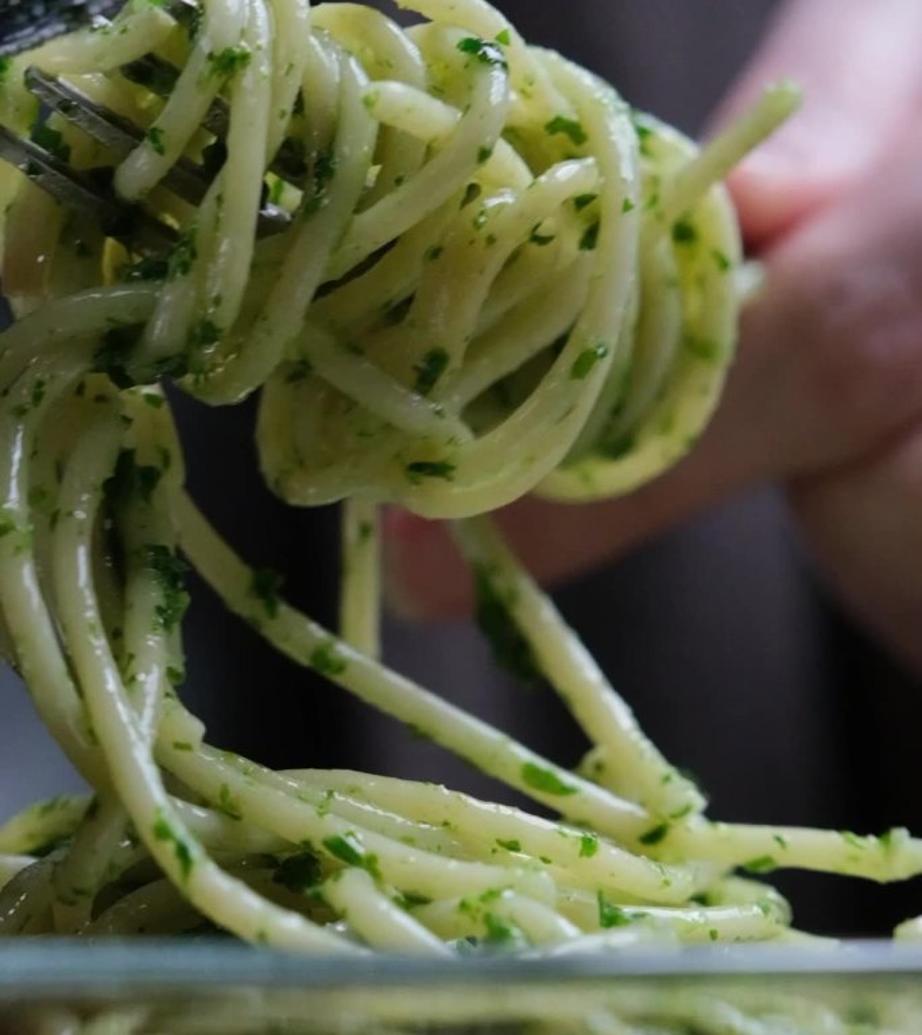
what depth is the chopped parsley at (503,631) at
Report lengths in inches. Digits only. 6.2
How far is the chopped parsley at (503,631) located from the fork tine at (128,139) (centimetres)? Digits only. 5.0
